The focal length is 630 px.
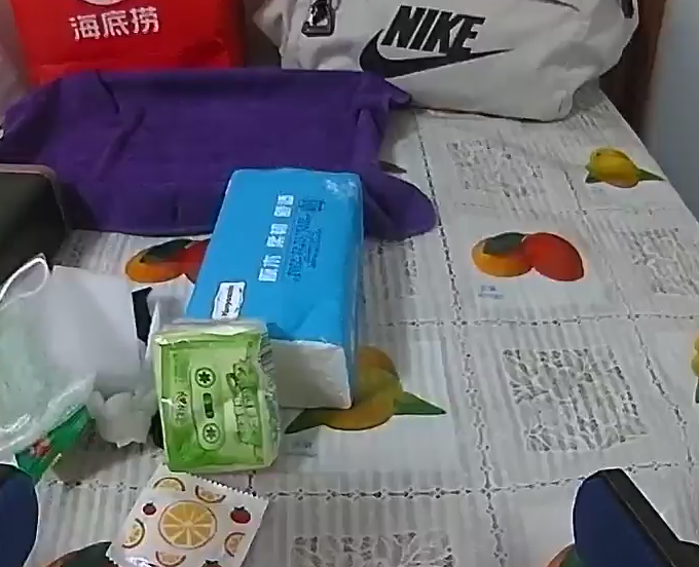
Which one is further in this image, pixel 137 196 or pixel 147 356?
pixel 137 196

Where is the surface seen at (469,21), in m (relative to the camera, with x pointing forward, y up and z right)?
(0.549, 0.244, 0.114)

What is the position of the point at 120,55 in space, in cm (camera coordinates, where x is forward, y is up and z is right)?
(59.0, 23.5, -23.1)

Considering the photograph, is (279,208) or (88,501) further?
(279,208)

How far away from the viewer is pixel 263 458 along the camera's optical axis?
0.984ft

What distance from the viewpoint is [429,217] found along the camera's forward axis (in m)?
0.465

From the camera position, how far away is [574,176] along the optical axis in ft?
1.721

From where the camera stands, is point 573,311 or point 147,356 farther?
point 573,311

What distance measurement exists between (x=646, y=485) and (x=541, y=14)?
435 millimetres

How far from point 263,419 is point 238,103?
1.269ft

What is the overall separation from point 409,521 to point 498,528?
0.045 m

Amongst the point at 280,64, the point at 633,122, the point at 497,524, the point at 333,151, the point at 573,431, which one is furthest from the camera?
the point at 633,122

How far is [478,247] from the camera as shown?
45.1 cm

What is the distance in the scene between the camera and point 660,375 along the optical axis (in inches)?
14.39

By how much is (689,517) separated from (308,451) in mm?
214

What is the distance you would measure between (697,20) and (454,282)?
49.4 cm

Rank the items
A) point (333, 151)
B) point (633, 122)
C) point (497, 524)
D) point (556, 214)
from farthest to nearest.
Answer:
1. point (633, 122)
2. point (333, 151)
3. point (556, 214)
4. point (497, 524)

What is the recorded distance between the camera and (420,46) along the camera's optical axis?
56.2cm

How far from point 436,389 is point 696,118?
531 millimetres

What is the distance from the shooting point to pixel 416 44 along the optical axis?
56.2cm

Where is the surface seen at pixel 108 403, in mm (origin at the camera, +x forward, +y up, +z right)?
(310, -63, -125)

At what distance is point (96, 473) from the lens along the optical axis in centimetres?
31.1

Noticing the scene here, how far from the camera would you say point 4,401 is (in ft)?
0.980
